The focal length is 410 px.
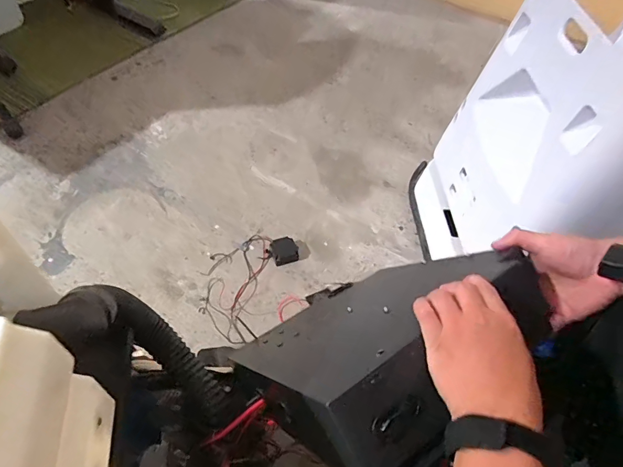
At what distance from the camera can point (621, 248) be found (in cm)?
40.0

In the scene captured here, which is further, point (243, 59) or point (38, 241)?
point (243, 59)

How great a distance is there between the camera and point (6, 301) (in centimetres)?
31.1

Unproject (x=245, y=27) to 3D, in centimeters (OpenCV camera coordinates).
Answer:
(-27.6, -84.7, 170.8)

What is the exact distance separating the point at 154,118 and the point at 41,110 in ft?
1.107

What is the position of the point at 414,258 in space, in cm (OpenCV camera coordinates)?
(24.7, 6.3, 101.3)

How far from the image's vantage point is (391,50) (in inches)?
67.71

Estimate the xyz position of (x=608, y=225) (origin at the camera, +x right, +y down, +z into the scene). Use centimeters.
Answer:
(44.6, -1.1, 65.4)

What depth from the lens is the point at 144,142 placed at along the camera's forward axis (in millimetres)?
1215

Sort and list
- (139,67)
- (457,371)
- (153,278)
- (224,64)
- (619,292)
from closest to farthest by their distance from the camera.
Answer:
1. (457,371)
2. (619,292)
3. (153,278)
4. (139,67)
5. (224,64)

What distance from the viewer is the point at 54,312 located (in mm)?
320

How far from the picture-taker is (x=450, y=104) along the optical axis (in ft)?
5.063

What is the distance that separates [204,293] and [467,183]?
611 mm

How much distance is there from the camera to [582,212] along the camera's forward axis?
66.0 centimetres

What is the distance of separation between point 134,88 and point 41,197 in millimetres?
533

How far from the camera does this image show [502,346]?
1.043 ft

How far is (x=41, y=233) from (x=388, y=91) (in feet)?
4.045

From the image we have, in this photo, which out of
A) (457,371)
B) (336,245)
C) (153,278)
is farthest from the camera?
(336,245)

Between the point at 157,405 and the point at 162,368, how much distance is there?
4.5 cm

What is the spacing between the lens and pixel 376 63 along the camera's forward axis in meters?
1.686

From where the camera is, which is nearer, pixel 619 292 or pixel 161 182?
pixel 619 292

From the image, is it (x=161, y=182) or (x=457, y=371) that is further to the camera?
(x=161, y=182)

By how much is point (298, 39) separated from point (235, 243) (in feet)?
3.854
